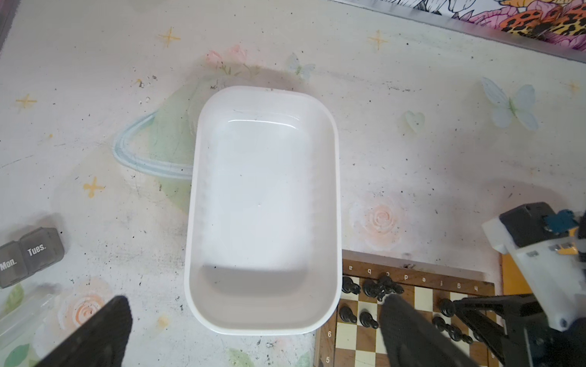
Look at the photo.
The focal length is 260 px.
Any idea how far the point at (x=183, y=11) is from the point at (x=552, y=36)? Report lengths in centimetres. 68.3
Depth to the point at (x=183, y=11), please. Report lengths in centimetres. 34.9
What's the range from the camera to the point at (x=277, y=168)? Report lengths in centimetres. 35.1
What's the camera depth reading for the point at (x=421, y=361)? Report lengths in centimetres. 8.4
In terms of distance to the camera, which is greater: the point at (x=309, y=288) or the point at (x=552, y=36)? point at (x=552, y=36)
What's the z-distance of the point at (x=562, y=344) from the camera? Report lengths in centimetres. 25.4
